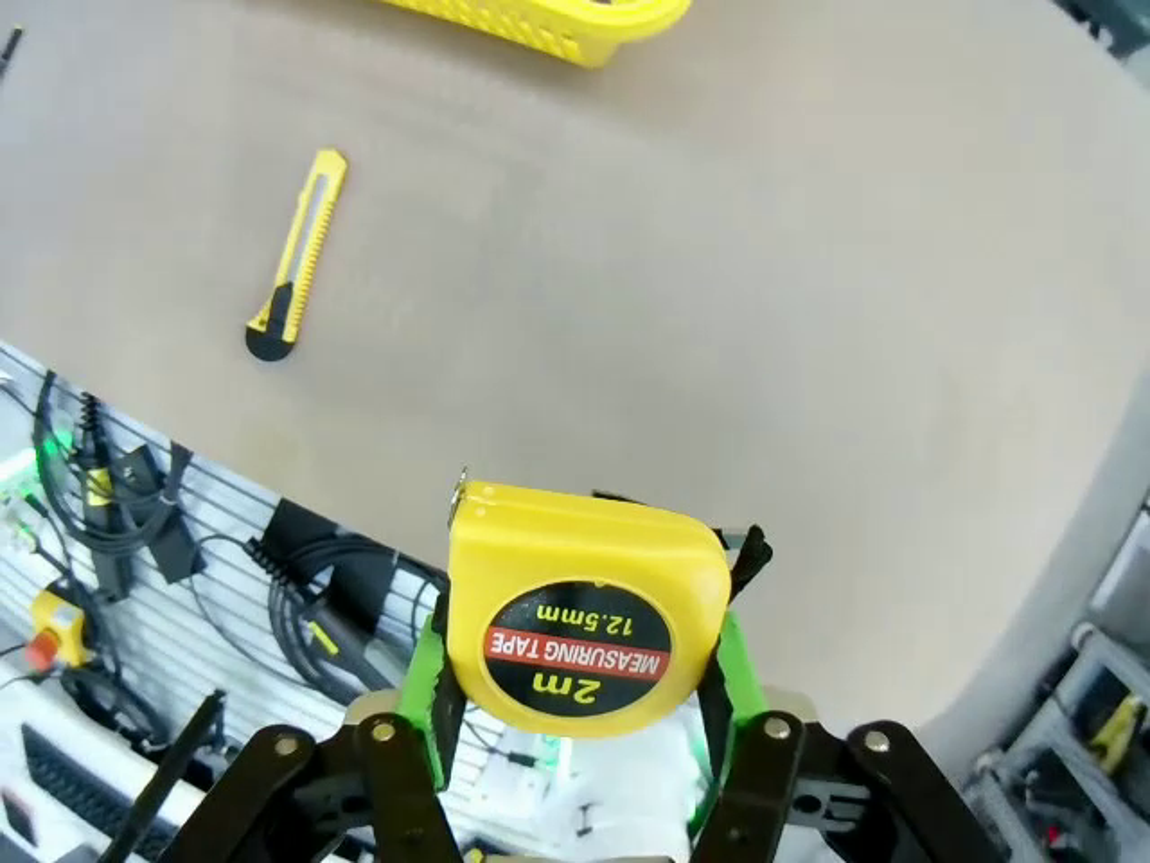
depth of the tape measure at x=588, y=601 = 11.5 cm
depth of the basket = 19.5 cm
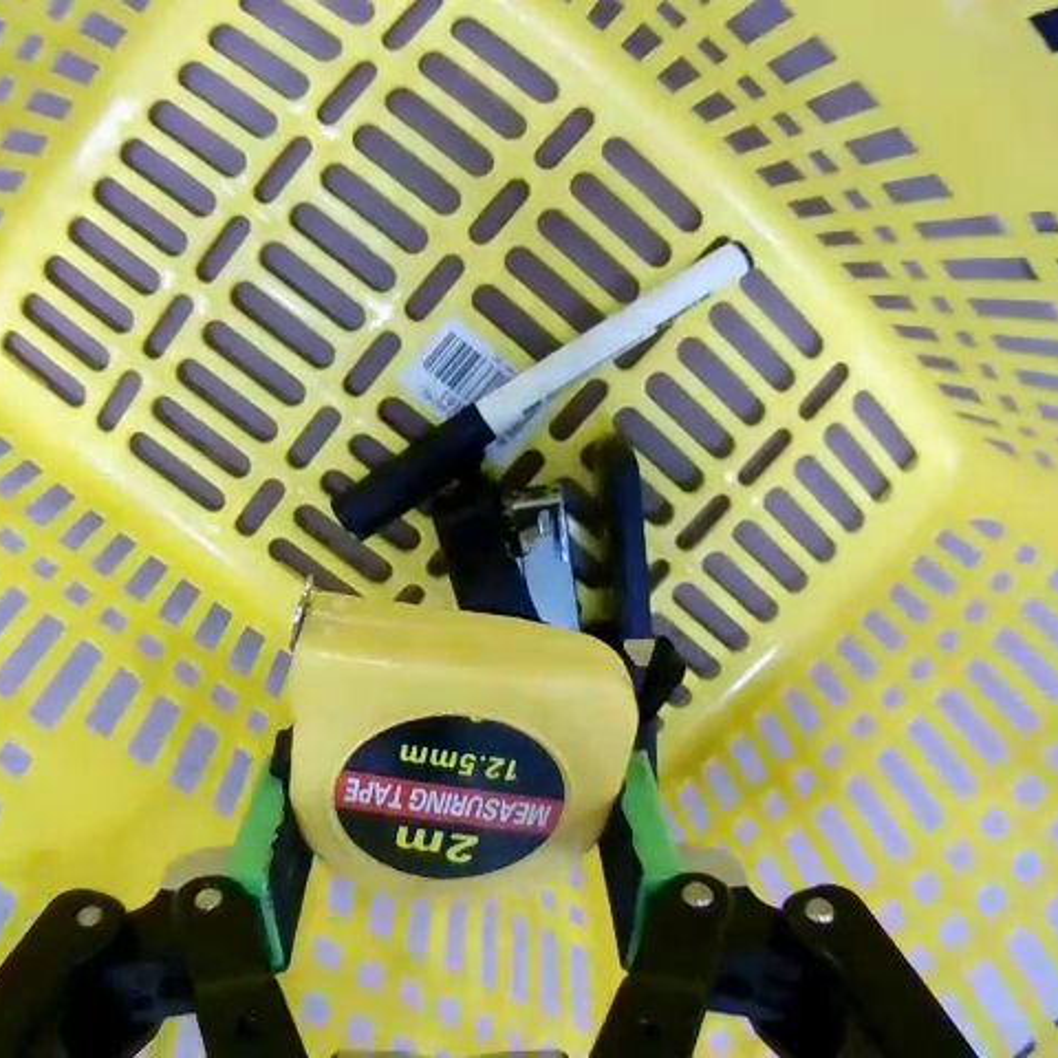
depth of the tape measure = 11.6 cm
depth of the marker = 21.1 cm
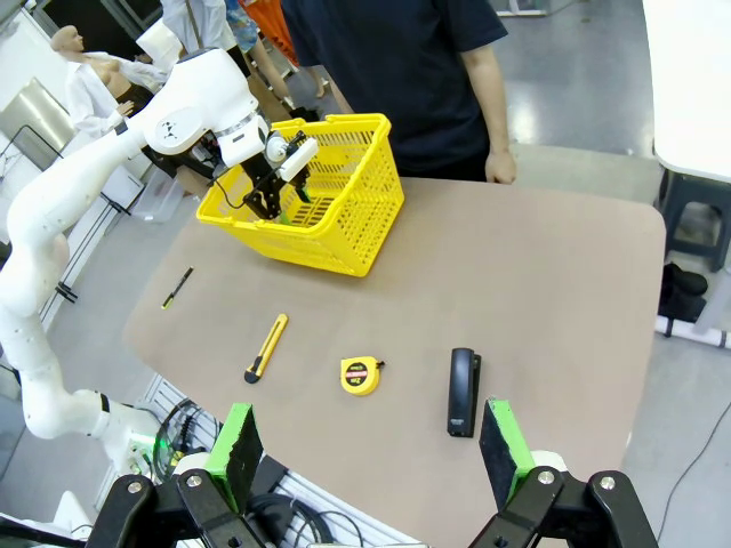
depth of the black stapler = 52.3 cm
depth of the yellow utility knife = 73.2 cm
